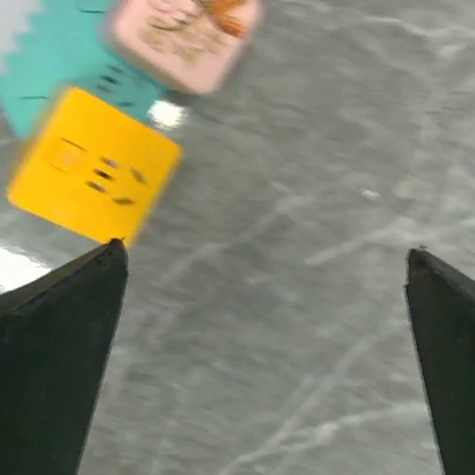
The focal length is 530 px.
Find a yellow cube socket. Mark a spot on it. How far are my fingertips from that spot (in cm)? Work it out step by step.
Where the fingertips would meet: pixel (265, 258), depth: about 14.9 cm
Yellow cube socket: pixel (93, 166), depth: about 23.8 cm
Ahead = object depth - fingertip depth = 23.8 - 14.9 = 8.9 cm
Right of the fingertips: about -8.1 cm
Down from the fingertips: about -3.1 cm
Straight-line distance = sqrt(ahead^2 + right^2 + down^2) = sqrt(8.9^2 + (-8.1)^2 + (-3.1)^2) = 12.4 cm
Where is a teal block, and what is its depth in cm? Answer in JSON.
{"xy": [19, 37], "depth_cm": 26.4}
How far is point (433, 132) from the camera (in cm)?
38.7
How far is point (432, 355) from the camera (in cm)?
12.4
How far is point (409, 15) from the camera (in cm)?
37.1
